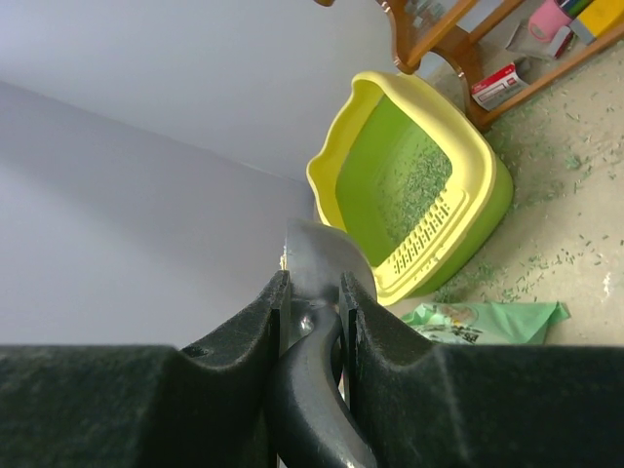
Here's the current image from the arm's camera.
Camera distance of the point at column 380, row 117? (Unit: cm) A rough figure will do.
Approx. 72cm.
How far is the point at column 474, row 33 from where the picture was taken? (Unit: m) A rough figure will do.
Approx. 0.60m.
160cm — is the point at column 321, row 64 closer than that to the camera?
Yes.
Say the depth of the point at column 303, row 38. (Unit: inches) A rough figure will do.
Approx. 28in.
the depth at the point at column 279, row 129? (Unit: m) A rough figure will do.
Approx. 0.94m.
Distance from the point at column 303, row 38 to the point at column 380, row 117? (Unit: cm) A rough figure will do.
Approx. 21cm.
